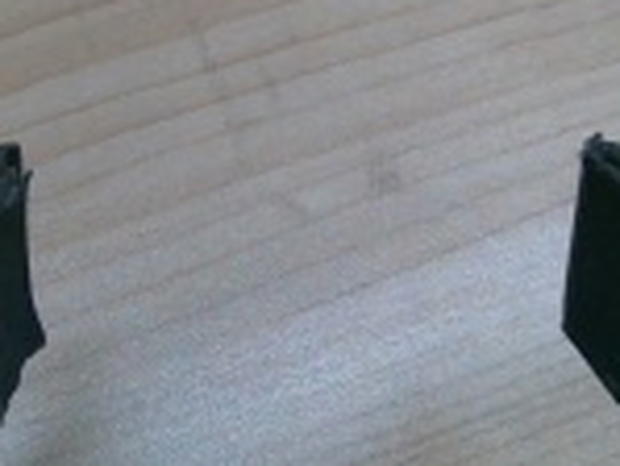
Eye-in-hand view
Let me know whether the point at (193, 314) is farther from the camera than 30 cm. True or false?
False
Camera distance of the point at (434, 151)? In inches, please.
It's roughly 6.1 in from the lens.
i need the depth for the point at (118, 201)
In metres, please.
It's about 0.145 m away.
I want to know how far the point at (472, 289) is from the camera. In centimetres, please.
About 14.7 cm from the camera.
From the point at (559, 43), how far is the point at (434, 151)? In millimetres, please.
~34 mm
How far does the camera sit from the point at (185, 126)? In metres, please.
Roughly 0.151 m.
